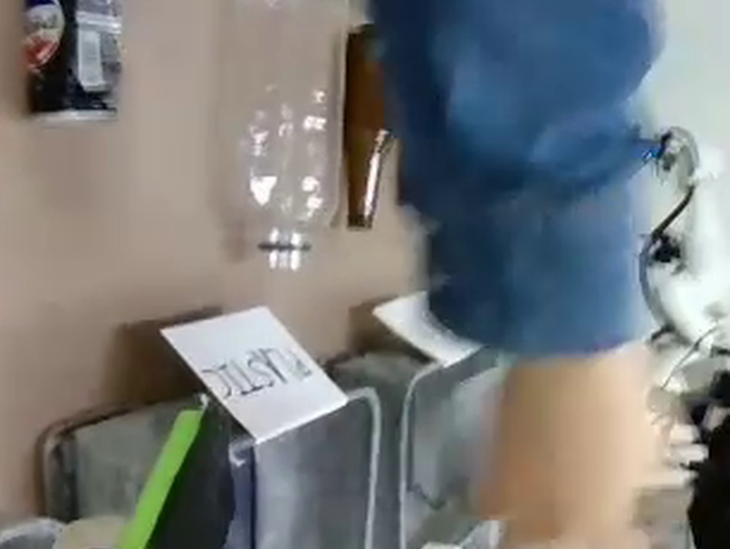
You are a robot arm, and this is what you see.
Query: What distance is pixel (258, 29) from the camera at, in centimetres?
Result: 68.4 centimetres
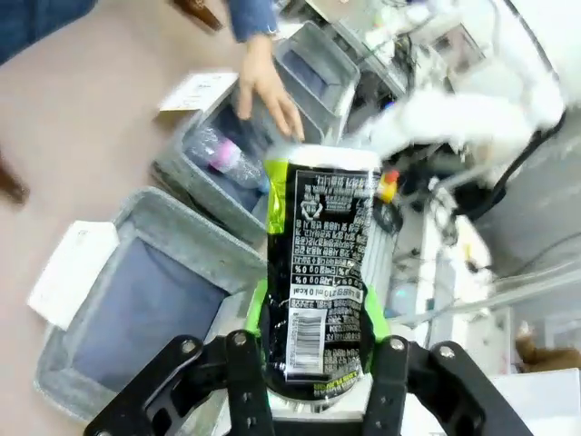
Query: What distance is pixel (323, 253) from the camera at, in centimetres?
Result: 13.1 centimetres
